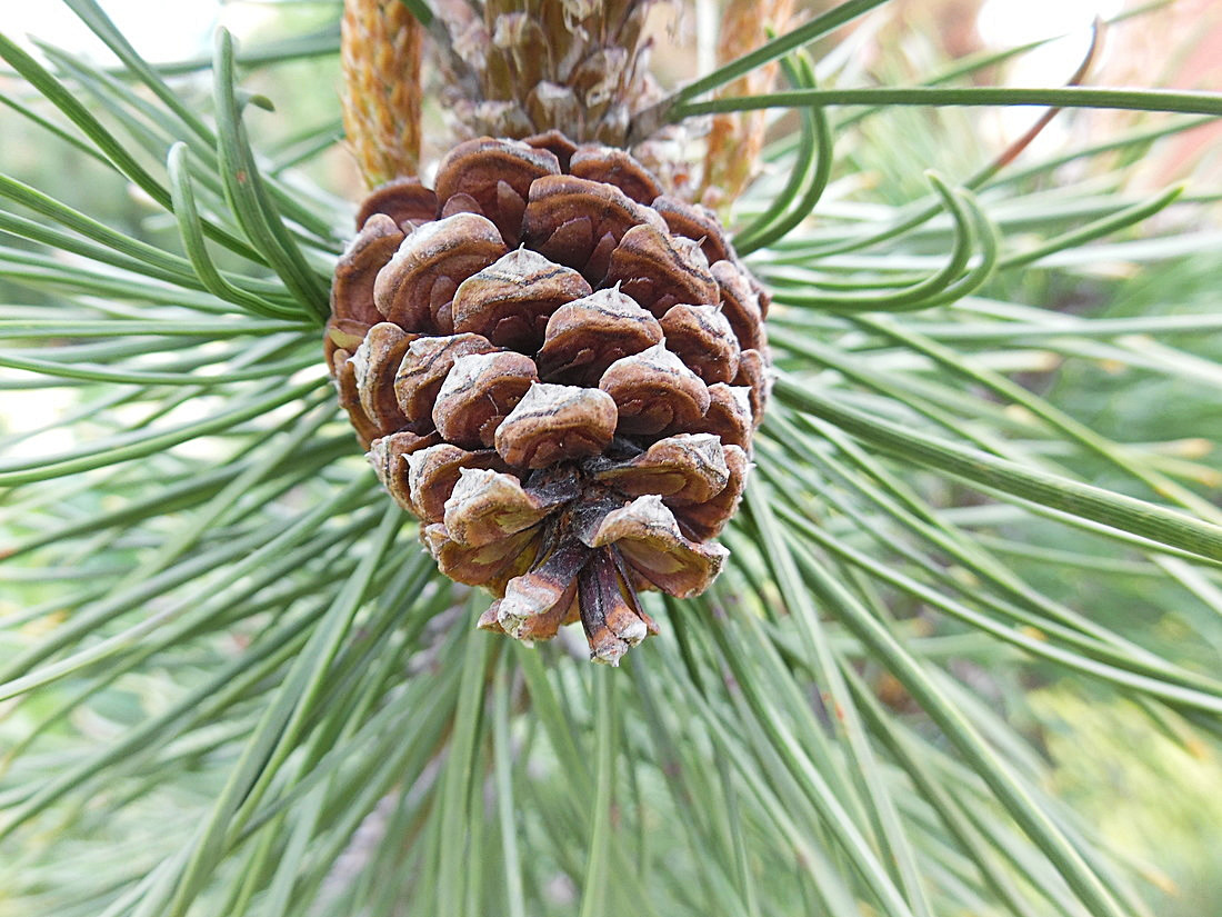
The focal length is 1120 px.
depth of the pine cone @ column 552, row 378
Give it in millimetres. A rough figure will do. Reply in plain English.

Along the camera's viewing axis, the pine cone @ column 552, row 378 is 129 mm out.

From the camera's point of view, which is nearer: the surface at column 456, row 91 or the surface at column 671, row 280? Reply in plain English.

In the depth comparison of the surface at column 456, row 91 and the surface at column 671, row 280, the closer one is the surface at column 671, row 280.

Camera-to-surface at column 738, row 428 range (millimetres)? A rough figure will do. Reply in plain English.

The image puts the surface at column 738, row 428 at a depth of 132 mm.

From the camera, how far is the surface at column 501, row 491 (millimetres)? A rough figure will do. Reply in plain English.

Looking through the camera, the surface at column 501, row 491 is about 116 mm away.

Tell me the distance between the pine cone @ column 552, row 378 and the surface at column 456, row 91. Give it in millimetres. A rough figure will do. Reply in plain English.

The surface at column 456, row 91 lies at a distance from the pine cone @ column 552, row 378 of about 59 mm.

